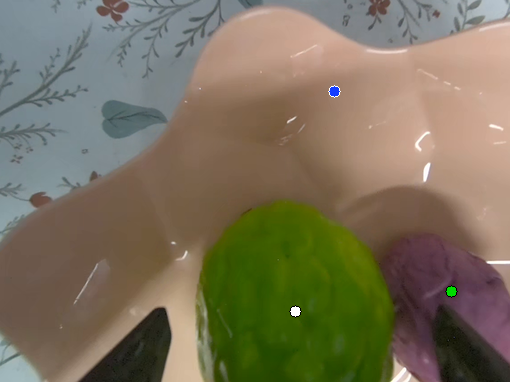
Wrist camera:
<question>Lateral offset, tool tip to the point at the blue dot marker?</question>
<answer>Right: 0.6 inches.</answer>
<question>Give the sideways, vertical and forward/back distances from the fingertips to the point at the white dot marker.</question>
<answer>Left: 0.0 inches, up: 0.6 inches, back: 0.2 inches.</answer>
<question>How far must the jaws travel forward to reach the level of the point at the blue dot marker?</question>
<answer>About 2.1 inches.</answer>
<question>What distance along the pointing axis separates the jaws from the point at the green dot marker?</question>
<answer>About 0.5 inches.</answer>
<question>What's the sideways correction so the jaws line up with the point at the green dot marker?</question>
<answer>Right: 2.2 inches.</answer>
